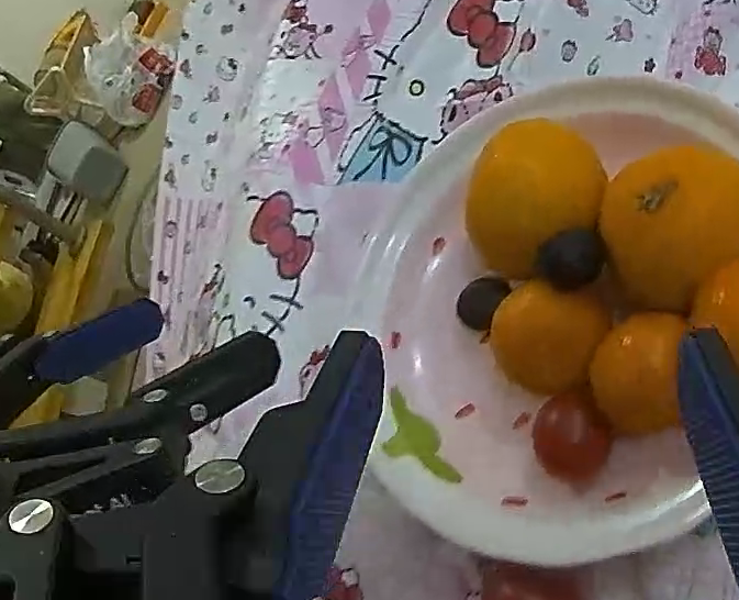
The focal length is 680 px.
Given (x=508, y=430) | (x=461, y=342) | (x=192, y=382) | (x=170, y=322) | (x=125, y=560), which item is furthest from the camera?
(x=170, y=322)

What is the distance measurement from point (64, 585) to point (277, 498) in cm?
3.1

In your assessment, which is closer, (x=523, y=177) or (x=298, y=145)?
(x=523, y=177)

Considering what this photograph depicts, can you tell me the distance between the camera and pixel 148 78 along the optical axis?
1893 mm

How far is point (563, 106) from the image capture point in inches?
10.82

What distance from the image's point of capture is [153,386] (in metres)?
0.187

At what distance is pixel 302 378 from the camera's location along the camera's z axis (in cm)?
33.8

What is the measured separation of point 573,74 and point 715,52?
0.068m

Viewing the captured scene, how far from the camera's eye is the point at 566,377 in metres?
0.234

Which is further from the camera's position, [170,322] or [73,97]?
[73,97]

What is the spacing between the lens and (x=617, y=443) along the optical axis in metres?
0.236

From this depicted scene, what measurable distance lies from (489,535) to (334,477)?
0.503 feet

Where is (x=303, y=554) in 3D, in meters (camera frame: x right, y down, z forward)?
(-0.010, 0.032, 0.082)

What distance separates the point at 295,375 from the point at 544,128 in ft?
0.571

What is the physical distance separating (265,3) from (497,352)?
34.8cm

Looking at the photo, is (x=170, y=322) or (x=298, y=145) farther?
(x=170, y=322)

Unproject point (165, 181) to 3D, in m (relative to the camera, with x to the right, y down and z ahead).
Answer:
(-0.156, -0.082, 0.492)

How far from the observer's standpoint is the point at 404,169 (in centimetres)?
33.5

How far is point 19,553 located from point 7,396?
0.568 ft

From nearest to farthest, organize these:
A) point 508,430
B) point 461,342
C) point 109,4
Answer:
point 508,430 < point 461,342 < point 109,4

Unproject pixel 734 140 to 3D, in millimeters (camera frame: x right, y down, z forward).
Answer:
(134, -57, 219)

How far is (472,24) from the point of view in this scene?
34.1 cm

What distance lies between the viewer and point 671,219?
198 millimetres
